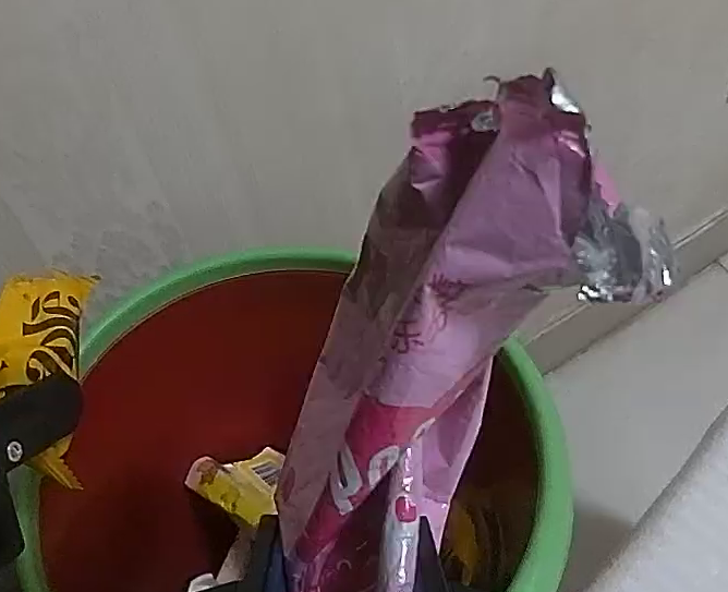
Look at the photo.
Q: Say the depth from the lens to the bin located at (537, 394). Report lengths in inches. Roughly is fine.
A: 10
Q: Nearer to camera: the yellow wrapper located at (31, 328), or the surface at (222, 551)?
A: yellow wrapper located at (31, 328)
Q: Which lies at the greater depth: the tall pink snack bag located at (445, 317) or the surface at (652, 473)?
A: surface at (652, 473)
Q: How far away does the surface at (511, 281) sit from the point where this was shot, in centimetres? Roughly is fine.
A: 10
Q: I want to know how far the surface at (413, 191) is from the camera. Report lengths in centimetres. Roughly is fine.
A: 10
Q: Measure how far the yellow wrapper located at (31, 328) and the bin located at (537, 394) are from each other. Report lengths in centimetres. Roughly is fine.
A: 19
